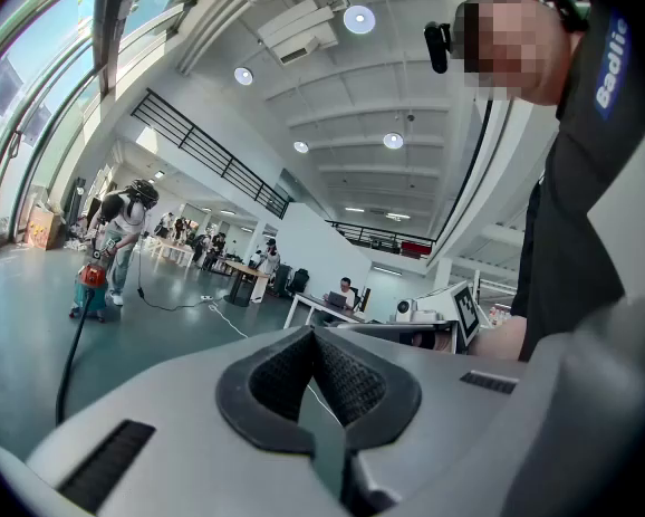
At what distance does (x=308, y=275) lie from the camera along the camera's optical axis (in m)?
5.670

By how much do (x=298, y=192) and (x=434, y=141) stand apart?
6515mm

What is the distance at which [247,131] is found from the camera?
4.415m

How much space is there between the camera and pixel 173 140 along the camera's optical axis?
2.764 m

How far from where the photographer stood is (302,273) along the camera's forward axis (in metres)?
5.677

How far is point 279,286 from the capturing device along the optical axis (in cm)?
547.6

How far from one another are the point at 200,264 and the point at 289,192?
5.336m

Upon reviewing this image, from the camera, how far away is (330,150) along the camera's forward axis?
625.3cm

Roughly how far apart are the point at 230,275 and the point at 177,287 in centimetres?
317.3

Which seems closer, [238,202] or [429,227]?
[238,202]

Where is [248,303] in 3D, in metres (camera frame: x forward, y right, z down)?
(3.502, -1.627, 1.012)

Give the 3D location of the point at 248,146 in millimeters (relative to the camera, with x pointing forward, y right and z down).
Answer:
(4689, -2483, -3770)

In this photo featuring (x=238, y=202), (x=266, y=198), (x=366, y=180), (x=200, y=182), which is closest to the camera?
(x=200, y=182)

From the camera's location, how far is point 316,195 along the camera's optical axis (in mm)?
8595

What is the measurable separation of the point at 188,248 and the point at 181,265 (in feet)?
1.951

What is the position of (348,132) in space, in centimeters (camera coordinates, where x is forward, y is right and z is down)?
(516.6, 102.0, -454.4)

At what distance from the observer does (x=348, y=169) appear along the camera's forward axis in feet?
22.739

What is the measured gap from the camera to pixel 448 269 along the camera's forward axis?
3305mm

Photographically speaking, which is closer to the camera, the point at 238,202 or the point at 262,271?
the point at 262,271

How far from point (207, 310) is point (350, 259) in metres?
4.173

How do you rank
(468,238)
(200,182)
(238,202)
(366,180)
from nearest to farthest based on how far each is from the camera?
1. (468,238)
2. (200,182)
3. (238,202)
4. (366,180)

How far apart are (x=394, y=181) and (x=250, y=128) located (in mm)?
6142

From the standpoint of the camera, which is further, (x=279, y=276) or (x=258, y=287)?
(x=279, y=276)
